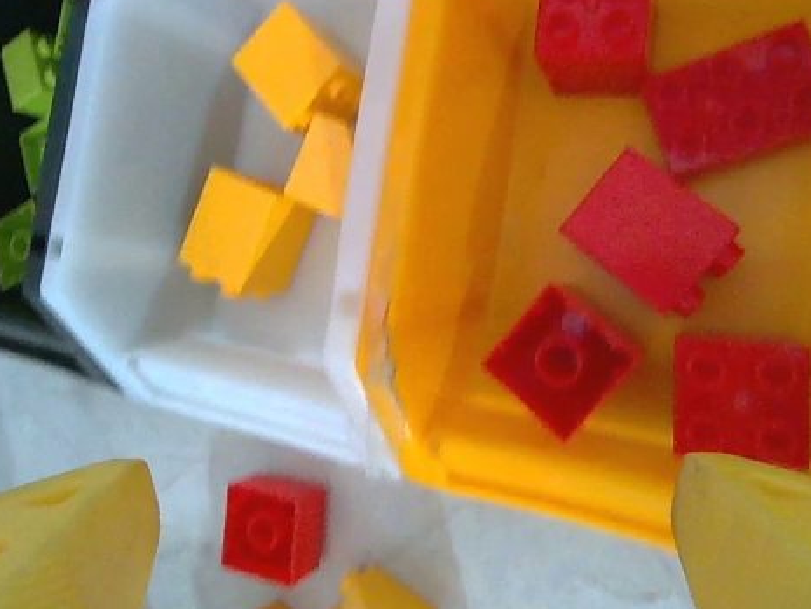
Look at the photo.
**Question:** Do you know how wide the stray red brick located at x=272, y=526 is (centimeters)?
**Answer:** 3.7

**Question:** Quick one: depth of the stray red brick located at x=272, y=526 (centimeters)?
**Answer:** 24.8

